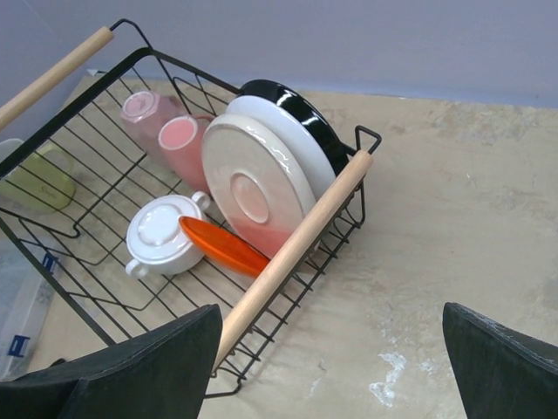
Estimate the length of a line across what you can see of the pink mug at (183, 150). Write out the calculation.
Physical size ≈ 9.0 cm
Endpoints: (182, 179), (185, 115)
Size in the image = sqrt((185 - 182)^2 + (179 - 115)^2) = 64 px
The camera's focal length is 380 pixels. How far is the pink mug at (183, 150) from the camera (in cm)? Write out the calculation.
Distance from the camera = focal length * physical size / size in the image = 380 * 9.0 / 64 = 53.4 cm
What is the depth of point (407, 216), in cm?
54.1
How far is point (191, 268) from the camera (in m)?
0.550
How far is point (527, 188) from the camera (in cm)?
53.1
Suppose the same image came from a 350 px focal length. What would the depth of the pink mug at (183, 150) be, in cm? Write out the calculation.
Distance from the camera = focal length * physical size / size in the image = 350 * 9.0 / 64 = 49.2 cm
